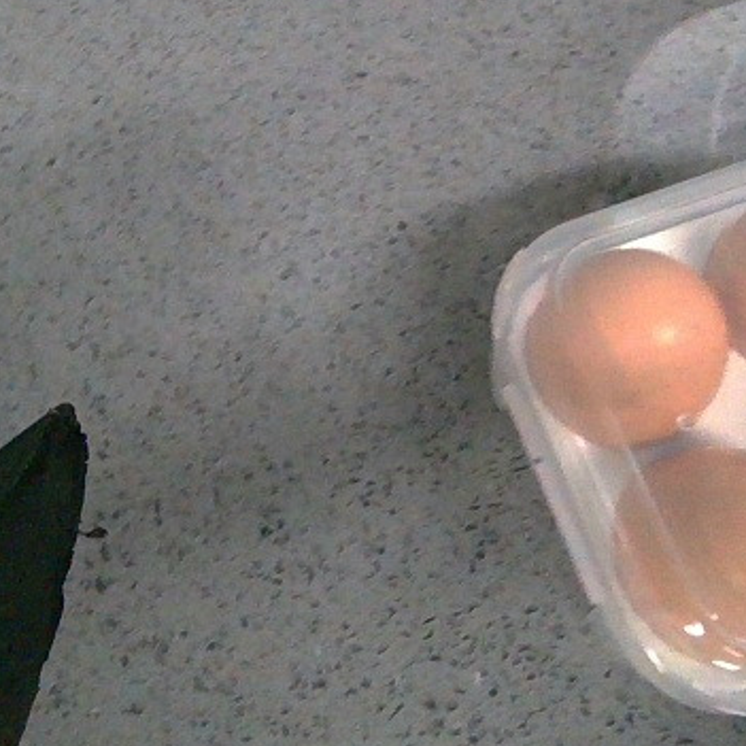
The arm's lateral step to align the jaws with the box at (551, 436) is 1.4 inches to the right.
The gripper's remaining advance to be level with the box at (551, 436) is 2.4 inches.
